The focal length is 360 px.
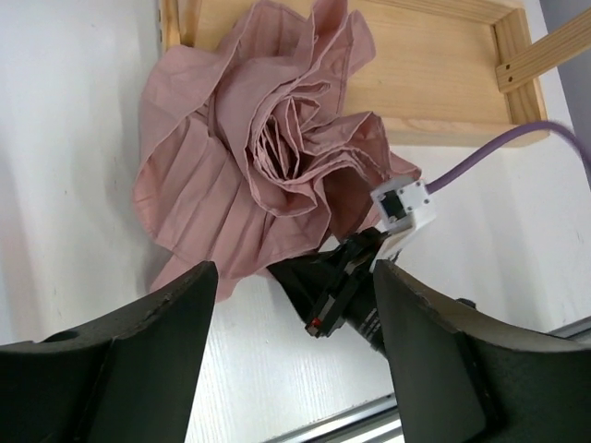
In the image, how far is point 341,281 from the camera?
0.290 m

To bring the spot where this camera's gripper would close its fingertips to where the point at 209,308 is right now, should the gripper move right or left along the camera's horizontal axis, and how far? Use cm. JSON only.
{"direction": "left", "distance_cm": 3.0}

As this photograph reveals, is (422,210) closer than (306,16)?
Yes

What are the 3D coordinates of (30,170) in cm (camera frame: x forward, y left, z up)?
(34.4, 25.5, 4.7)

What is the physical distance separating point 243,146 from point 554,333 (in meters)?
0.583

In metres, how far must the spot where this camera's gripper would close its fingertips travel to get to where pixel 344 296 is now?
0.157

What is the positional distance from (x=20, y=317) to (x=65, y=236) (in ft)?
0.261

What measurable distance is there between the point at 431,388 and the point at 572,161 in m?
0.759

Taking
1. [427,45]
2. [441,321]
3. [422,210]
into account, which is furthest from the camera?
[427,45]

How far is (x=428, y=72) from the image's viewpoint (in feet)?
1.806

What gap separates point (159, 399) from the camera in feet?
0.284

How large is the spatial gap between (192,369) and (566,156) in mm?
771

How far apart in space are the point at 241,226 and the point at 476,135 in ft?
1.210

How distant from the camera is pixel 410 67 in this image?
53.9cm

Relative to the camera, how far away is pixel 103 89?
1.253ft

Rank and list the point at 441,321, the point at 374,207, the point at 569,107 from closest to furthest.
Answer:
the point at 441,321 < the point at 374,207 < the point at 569,107

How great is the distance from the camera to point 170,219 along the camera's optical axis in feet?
1.121

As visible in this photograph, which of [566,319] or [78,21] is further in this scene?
[566,319]

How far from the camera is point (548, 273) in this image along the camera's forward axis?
0.579 meters

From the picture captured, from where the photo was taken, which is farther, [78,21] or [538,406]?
[78,21]

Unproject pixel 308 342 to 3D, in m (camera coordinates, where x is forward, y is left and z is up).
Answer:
(0.414, -0.015, -0.142)

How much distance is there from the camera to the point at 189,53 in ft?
1.191

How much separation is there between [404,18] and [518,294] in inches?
18.10

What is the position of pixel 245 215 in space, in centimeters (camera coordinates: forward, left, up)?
(35.9, 5.1, 0.4)

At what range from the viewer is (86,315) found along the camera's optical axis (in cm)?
33.9

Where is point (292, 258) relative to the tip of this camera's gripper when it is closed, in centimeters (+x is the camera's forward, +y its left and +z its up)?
(17.7, 0.2, -1.7)

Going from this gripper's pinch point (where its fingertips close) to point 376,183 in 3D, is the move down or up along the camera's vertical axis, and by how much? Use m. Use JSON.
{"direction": "up", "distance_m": 0.051}
